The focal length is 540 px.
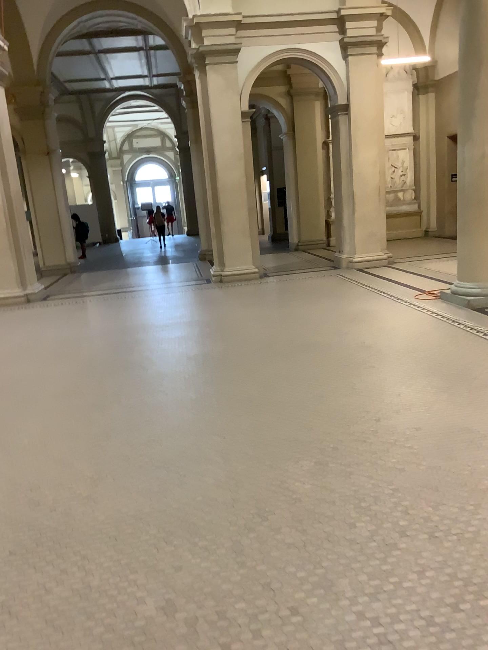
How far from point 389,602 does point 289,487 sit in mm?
904

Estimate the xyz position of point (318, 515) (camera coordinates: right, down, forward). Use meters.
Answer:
(0.36, 0.96, 2.64)

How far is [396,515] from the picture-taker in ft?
8.51

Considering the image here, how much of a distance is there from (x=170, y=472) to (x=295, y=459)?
0.74 m

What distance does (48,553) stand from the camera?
8.30 feet

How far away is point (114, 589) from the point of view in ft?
7.40

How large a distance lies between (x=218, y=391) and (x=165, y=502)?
1.66 meters

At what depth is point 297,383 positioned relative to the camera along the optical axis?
4.49 m

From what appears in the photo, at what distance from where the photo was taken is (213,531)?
2.58 m

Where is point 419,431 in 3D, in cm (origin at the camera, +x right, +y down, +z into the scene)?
(113, 73, 345)

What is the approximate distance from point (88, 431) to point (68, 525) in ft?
3.81

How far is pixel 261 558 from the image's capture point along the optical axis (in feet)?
7.73

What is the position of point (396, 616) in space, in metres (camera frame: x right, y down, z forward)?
(0.56, 1.10, 1.99)

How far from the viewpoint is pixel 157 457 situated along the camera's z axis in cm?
339

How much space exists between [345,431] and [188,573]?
1.56 meters

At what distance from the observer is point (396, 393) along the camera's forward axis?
4.10 m

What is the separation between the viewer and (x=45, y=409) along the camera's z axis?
4.35 metres

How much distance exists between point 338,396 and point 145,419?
147cm
